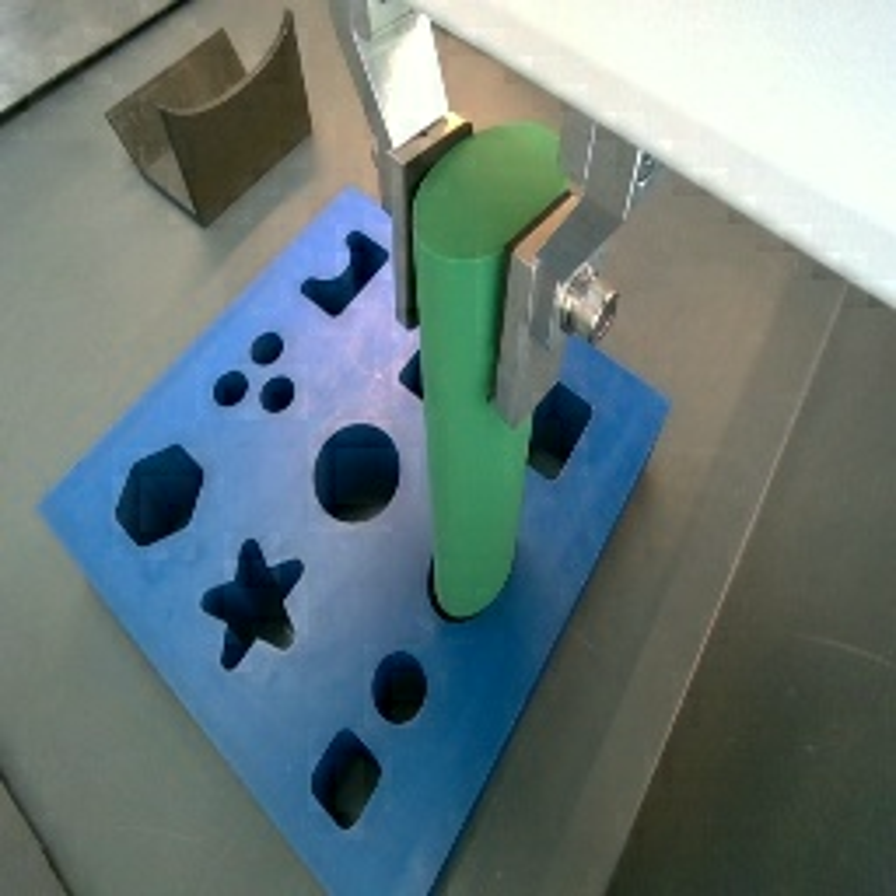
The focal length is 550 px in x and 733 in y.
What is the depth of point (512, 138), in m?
0.135
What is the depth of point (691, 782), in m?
0.229
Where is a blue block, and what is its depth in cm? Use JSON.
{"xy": [365, 722], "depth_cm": 22.1}
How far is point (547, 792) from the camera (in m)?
0.253
